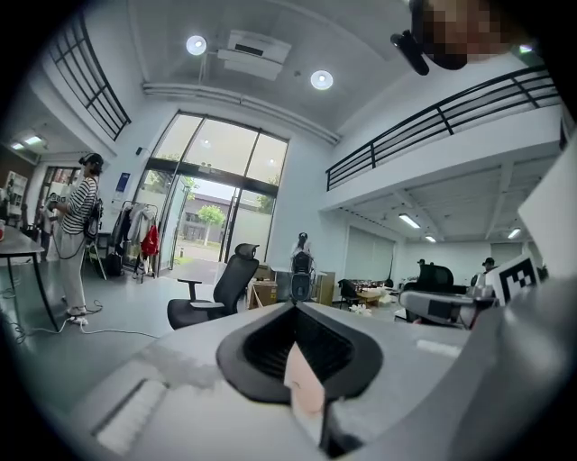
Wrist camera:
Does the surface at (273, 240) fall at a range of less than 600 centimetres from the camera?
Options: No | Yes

Yes

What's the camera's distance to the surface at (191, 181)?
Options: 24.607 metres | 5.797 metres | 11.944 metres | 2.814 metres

2.814 metres

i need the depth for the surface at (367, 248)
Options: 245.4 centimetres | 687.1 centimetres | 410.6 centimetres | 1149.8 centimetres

410.6 centimetres

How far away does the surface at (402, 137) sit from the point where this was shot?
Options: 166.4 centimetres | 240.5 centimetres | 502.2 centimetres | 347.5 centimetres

166.4 centimetres

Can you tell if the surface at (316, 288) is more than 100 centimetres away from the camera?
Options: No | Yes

Yes

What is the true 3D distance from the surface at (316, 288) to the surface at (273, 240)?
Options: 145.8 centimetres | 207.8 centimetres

145.8 centimetres

